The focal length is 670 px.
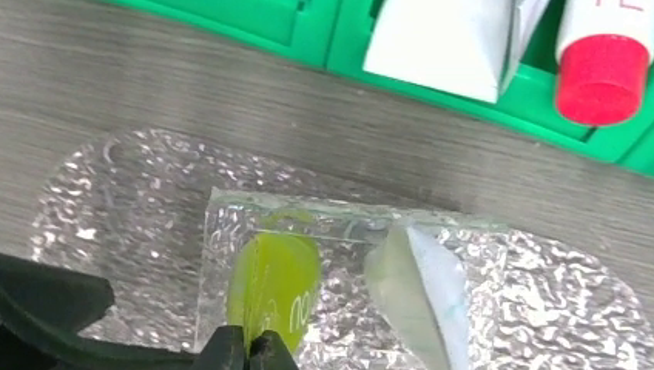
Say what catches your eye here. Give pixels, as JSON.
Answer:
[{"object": "pale white tube", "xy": [429, 302]}, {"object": "yellow-green toothpaste tube", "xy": [272, 284]}, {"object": "holder", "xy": [290, 218]}]

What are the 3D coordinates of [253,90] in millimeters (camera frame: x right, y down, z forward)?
(-34, -43, 310)

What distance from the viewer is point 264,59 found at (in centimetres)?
30.9

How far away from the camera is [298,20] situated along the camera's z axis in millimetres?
263

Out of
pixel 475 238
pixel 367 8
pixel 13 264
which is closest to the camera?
pixel 13 264

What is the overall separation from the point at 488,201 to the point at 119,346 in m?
0.193

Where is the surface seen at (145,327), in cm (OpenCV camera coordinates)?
(-8.7, 6.9, 31.0)

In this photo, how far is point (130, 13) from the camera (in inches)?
12.28

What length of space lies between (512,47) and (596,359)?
14.5 cm

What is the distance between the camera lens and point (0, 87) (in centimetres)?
31.4

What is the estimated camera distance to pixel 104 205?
0.311 meters

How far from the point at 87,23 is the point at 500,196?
205 millimetres

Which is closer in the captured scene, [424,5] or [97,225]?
[424,5]

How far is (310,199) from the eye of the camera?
0.307 m

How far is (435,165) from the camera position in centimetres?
30.6

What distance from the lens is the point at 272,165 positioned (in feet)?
1.012

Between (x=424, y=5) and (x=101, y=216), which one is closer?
(x=424, y=5)

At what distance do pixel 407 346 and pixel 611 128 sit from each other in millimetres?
121
